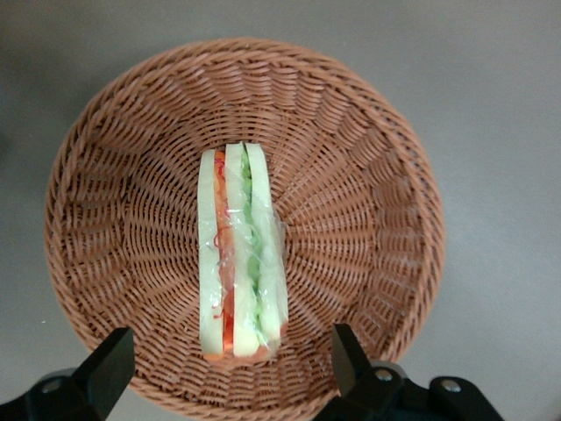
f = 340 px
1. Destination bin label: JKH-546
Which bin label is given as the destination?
JKH-546
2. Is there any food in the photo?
Yes, there is a sandwich.
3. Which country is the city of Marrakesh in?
Morocco
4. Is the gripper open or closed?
It's open.
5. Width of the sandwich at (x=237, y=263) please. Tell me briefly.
About 5.7 cm across.
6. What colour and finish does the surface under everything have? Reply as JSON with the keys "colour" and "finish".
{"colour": "grey", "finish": "smooth"}
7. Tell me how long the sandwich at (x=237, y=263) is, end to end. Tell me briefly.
Around 15.8 cm long.
